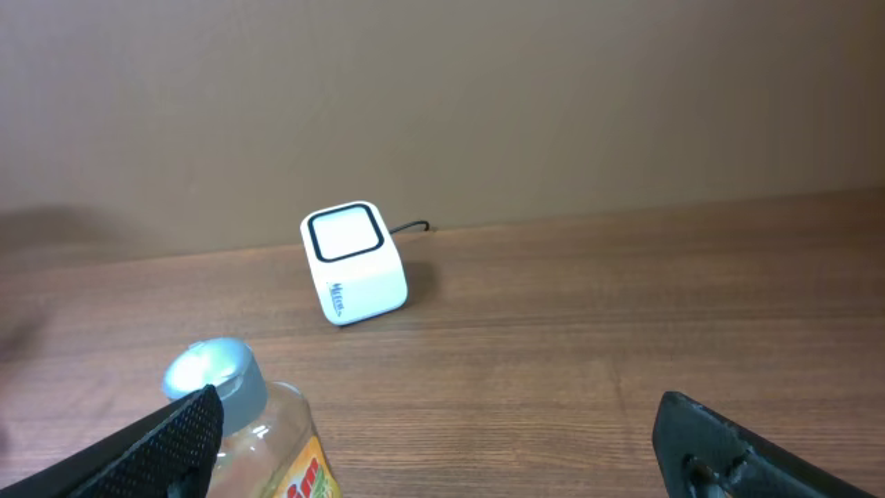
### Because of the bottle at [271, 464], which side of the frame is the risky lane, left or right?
left

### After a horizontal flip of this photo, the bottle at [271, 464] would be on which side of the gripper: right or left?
right

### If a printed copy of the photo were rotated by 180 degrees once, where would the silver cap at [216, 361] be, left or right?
right

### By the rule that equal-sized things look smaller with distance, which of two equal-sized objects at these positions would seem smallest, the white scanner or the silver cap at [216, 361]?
the white scanner

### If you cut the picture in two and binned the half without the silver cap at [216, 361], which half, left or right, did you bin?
right

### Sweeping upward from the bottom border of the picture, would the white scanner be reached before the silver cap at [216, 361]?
no

